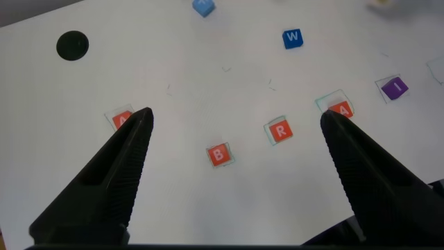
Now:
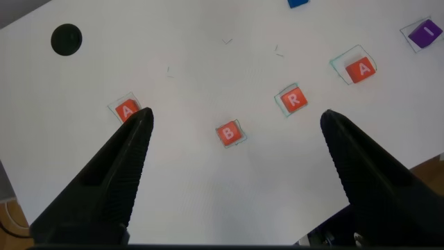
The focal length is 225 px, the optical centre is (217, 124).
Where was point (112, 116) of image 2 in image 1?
[107, 125]
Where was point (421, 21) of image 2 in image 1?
[392, 77]
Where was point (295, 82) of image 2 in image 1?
[284, 115]
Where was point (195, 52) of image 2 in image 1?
[196, 75]
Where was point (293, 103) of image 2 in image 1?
[280, 134]
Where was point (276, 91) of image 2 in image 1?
[265, 121]
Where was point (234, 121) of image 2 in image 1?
[224, 144]
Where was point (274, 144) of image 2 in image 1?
[259, 170]
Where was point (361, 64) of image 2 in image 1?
[341, 107]
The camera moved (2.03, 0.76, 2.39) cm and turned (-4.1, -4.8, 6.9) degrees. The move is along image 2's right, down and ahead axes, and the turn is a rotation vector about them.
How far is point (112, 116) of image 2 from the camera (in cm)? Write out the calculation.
Match in image 1: (107, 125)
Lens distortion: small
Corrected for the turn = (107, 125) rotated by (4.1, 4.8, -6.9) degrees = (129, 121)
Parallax in x = 129 - 112 = 17 px
Pixels from centre = 129 - 217 = -88 px
Depth = (focal length · move right - pixels from centre · move ahead) / parallax = (225 · 2.03 - (-88) · 2.39) / 17 = (456.75 - (-210.32)) / 17 = 667.07 / 17 = 39.2 cm
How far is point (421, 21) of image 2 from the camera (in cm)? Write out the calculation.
Match in image 1: (392, 77)
Lens distortion: small
Corrected for the turn = (392, 77) rotated by (4.1, 4.8, -6.9) degrees = (420, 32)
Parallax in y = 32 - 21 = 11 px
Pixels from centre = 32 - 124 = -92 px
Depth = (focal length · move down - pixels from centre · move ahead) / parallax = (225 · 0.76 - (-92) · 2.39) / 11 = (171 - (-219.88)) / 11 = 390.88 / 11 = 35.5 cm
